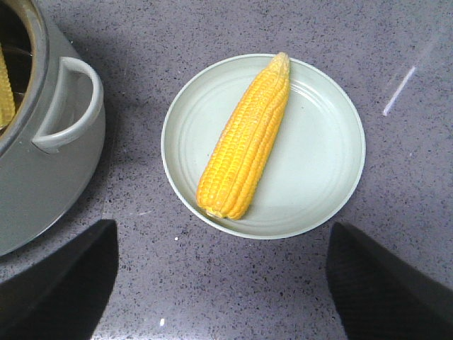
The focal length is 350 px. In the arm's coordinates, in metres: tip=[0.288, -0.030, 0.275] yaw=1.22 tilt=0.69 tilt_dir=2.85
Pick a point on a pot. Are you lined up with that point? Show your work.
Pot: at (52, 141)
Spot straight below the gripper: (233, 267)
Offset right in the picture ≈ -0.125 m
Offset up in the picture ≈ 0.080 m
Picture right, in the arm's axes = (cos(yaw), sin(yaw)) = (cos(1.22), sin(1.22)) = (0.344, 0.939)
Picture up, in the arm's axes = (-sin(yaw), cos(yaw)) = (-0.939, 0.344)
Move = offset right × picture right + offset up × picture up = -0.125 × (0.344, 0.939) + 0.080 × (-0.939, 0.344) = (-0.118, -0.090) m
Goal = tip + move = (0.288, -0.030) + (-0.118, -0.090) = (0.170, -0.120) m
Length of the move = √((-0.118)² + (-0.090)²) = 0.148 m
Lined up (within 0.02 m)? 0.148 ≥ 0.02, so no
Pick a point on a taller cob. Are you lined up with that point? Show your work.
Taller cob: at (233, 171)
Spot straight below the gripper: (233, 267)
Offset right in the picture ≈ 0.000 m
Offset up in the picture ≈ 0.078 m
Picture right, in the arm's axes = (cos(yaw), sin(yaw)) = (cos(1.22), sin(1.22)) = (0.344, 0.939)
Picture up, in the arm's axes = (-sin(yaw), cos(yaw)) = (-0.939, 0.344)
Move = offset right × picture right + offset up × picture up = 0.000 × (0.344, 0.939) + 0.078 × (-0.939, 0.344) = (-0.073, 0.027) m
Goal = tip + move = (0.288, -0.030) + (-0.073, 0.027) = (0.215, -0.003) m
Length of the move = √((-0.073)² + 0.027²) = 0.078 m
Lined up (within 0.02 m)? 0.078 ≥ 0.02, so no
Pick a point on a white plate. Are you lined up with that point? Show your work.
White plate: at (312, 173)
Spot straight below the gripper: (233, 267)
Offset right in the picture ≈ 0.078 m
Offset up in the picture ≈ 0.090 m
Picture right, in the arm's axes = (cos(yaw), sin(yaw)) = (cos(1.22), sin(1.22)) = (0.344, 0.939)
Picture up, in the arm's axes = (-sin(yaw), cos(yaw)) = (-0.939, 0.344)
Move = offset right × picture right + offset up × picture up = 0.078 × (0.344, 0.939) + 0.090 × (-0.939, 0.344) = (-0.058, 0.104) m
Goal = tip + move = (0.288, -0.030) + (-0.058, 0.104) = (0.230, 0.074) m
Length of the move = √((-0.058)² + 0.104²) = 0.119 m
Lined up (within 0.02 m)? 0.119 ≥ 0.02, so no
